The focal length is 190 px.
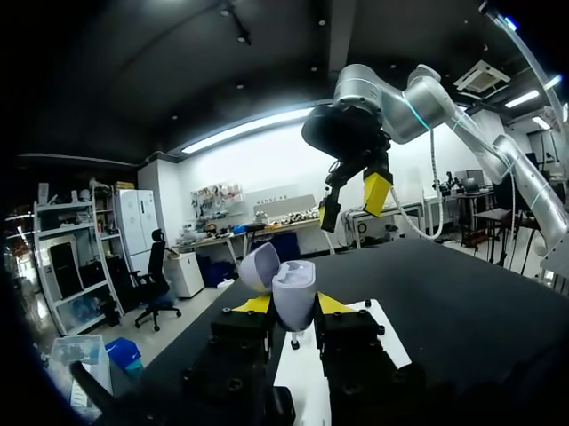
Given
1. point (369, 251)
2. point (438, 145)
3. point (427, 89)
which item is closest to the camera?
point (427, 89)

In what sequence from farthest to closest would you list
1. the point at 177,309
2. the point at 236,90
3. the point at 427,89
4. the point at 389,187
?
the point at 236,90
the point at 177,309
the point at 427,89
the point at 389,187

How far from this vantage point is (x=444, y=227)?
2888 millimetres

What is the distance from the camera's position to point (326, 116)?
211 millimetres

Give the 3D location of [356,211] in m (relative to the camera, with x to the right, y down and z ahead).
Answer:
(0.813, -0.159, 2.479)

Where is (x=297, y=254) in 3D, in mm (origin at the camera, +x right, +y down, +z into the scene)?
(-2, 496, 2974)

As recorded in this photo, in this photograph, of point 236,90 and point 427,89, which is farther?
point 236,90

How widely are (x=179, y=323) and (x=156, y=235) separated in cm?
111.4

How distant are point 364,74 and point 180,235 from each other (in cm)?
382.0

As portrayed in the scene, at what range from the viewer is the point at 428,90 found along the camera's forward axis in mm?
213

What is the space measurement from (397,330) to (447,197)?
311.6 centimetres

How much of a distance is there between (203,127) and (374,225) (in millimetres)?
3543

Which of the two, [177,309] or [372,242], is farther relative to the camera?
[372,242]

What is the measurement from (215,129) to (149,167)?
1.626 metres

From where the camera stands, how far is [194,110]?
264.4 cm

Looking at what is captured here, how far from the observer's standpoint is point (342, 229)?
312.7cm

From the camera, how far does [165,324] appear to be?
151.4cm

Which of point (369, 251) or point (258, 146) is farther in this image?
point (258, 146)

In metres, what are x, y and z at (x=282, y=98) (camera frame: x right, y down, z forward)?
(-0.261, -2.132, 2.697)

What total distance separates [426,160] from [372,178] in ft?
11.903

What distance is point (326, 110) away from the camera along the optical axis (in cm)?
21.5

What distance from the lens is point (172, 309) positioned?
171.1 centimetres

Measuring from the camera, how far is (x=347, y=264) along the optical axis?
55.2cm
